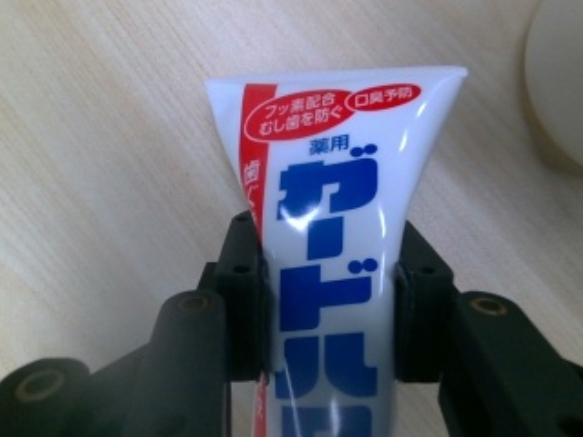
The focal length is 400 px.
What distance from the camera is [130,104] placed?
118 millimetres

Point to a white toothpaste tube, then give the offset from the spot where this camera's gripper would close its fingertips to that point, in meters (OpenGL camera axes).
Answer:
[334,226], offset (0.003, 0.005, 0.032)

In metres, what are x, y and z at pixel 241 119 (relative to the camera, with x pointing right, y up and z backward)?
(-0.011, 0.022, -0.087)

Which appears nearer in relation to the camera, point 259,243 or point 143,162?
point 259,243

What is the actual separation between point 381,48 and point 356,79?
0.043 metres

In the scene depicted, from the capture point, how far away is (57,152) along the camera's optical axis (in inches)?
4.63

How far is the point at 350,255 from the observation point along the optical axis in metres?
0.080

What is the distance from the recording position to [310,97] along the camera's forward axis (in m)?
0.083

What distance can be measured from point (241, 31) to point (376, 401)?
10.5 cm

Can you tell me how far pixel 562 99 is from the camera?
10.8 centimetres

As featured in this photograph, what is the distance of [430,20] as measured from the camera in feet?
0.388

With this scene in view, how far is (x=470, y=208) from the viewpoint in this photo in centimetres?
12.0

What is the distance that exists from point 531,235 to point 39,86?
0.509ft

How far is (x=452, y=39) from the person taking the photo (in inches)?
4.66

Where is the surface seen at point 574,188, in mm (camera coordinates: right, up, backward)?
(85, 9, -120)

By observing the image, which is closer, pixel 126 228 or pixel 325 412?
pixel 325 412
